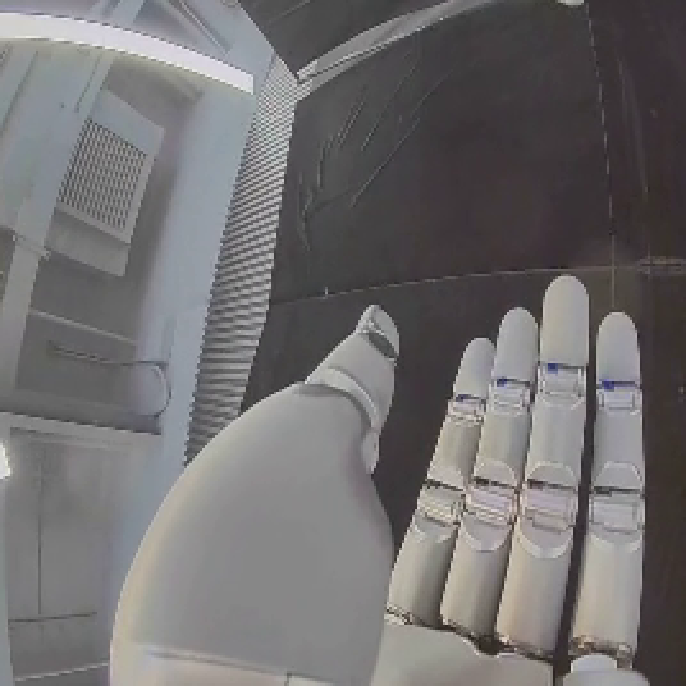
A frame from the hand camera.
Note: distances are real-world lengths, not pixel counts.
- distance from the spot at (479, 303) to the spot at (206, 377)? Roughly is fine. Tell me briefly.
- approx 1.1 m
- Which is the more faraway one, the spot at (479, 303) or the spot at (136, 490)? Answer in a sentence.
- The spot at (136, 490) is the more distant one.
- Which one is farther, camera-wise: the spot at (60, 444) or the spot at (183, 136)? Answer in a sentence.
- The spot at (183, 136), it's more distant.
